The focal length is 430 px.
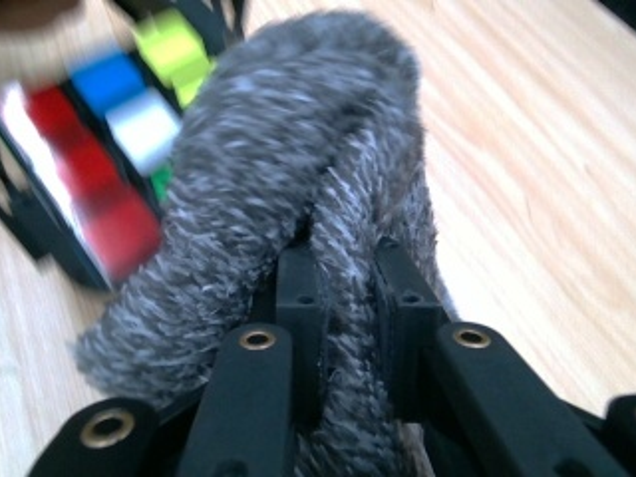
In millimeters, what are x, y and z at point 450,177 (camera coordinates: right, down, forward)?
(79, -36, 260)

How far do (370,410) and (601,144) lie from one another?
0.311 m

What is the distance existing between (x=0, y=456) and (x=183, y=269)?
124mm

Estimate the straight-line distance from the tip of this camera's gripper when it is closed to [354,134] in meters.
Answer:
0.034

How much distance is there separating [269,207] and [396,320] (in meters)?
0.035

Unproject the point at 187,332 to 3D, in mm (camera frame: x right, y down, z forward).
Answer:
(-28, 20, 90)

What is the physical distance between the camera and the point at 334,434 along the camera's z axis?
7.7 centimetres

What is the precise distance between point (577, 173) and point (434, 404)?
0.270m

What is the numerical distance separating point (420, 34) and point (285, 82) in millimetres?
283

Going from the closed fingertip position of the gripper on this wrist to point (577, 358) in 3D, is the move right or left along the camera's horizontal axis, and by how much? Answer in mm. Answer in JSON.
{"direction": "right", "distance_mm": 122}

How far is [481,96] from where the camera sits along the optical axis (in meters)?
0.308

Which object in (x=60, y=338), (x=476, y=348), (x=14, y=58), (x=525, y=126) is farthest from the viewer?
(x=525, y=126)

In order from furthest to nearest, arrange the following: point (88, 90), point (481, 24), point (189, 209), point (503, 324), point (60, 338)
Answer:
point (481, 24) → point (503, 324) → point (60, 338) → point (88, 90) → point (189, 209)

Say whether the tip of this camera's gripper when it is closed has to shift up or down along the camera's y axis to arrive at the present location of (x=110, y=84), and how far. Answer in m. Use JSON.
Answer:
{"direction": "up", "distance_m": 0.047}

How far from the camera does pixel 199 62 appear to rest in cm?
11.3

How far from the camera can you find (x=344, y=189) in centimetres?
9.2

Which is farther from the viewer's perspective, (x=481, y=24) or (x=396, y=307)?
(x=481, y=24)

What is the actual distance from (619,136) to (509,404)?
33.7 centimetres

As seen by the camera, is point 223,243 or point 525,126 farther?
point 525,126

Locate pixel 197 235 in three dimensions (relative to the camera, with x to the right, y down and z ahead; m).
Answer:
(-0.025, -0.001, 0.089)

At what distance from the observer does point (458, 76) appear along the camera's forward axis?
0.314 metres

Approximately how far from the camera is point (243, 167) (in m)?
0.089

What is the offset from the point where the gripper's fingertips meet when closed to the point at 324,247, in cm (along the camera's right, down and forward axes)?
(-0.4, -0.5, -2.4)

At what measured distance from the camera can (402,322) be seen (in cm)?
7.5

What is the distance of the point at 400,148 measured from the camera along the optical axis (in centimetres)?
9.9

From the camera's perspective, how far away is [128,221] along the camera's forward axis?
97mm
